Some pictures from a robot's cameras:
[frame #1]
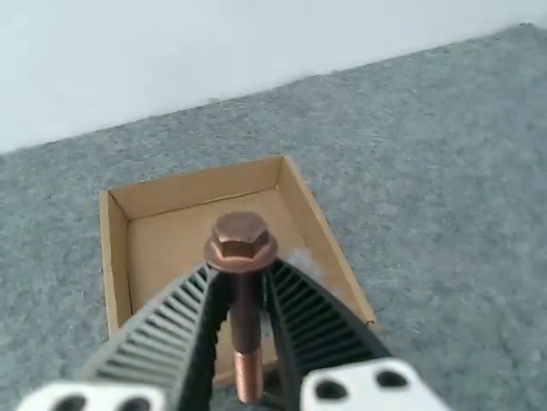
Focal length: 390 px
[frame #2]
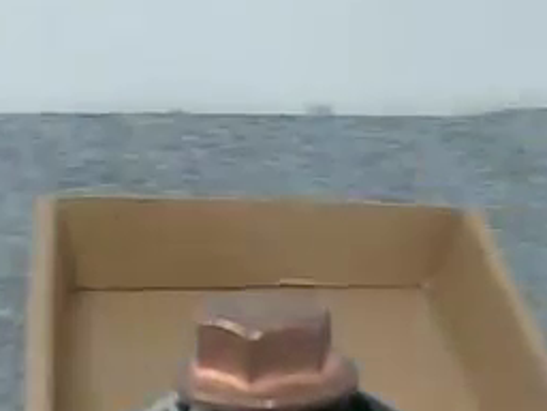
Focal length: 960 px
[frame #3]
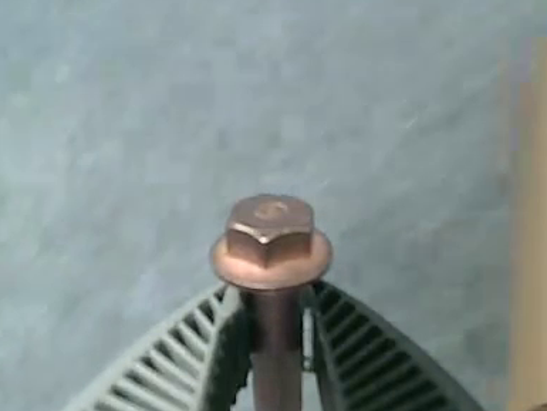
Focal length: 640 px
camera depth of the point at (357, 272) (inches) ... 8.3
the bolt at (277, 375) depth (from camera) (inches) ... 4.7
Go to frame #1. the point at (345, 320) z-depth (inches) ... 3.6
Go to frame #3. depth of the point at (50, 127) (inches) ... 9.4
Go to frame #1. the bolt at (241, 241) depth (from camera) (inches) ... 4.4
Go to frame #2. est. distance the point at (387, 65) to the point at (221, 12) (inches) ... 3.9
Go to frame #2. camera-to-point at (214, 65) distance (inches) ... 20.6
